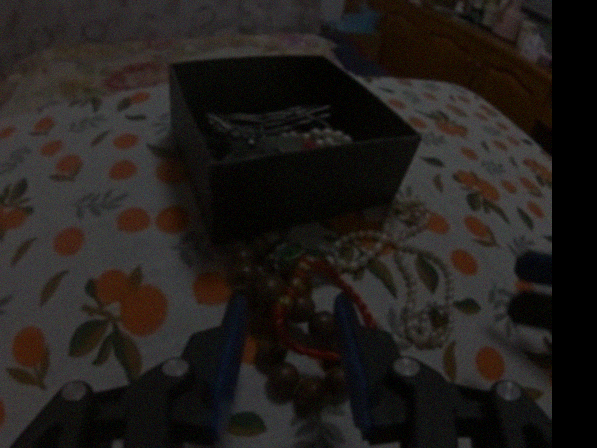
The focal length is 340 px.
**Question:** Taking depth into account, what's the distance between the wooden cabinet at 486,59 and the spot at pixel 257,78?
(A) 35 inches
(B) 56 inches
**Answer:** B

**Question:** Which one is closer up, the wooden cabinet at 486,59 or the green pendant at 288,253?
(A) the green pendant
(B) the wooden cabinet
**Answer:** A

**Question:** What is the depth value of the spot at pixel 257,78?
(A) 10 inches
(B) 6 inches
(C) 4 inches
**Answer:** A

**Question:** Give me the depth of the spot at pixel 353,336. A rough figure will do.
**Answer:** 4 inches

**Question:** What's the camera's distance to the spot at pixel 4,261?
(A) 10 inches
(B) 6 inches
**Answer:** B

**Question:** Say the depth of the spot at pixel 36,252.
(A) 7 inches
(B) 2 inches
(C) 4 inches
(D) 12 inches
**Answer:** A

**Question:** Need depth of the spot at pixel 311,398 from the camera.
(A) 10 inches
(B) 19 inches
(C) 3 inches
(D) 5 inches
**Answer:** D

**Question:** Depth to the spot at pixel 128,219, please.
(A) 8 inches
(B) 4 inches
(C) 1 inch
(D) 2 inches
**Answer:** A

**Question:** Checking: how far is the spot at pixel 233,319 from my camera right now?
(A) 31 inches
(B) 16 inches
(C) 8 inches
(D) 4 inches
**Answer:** D

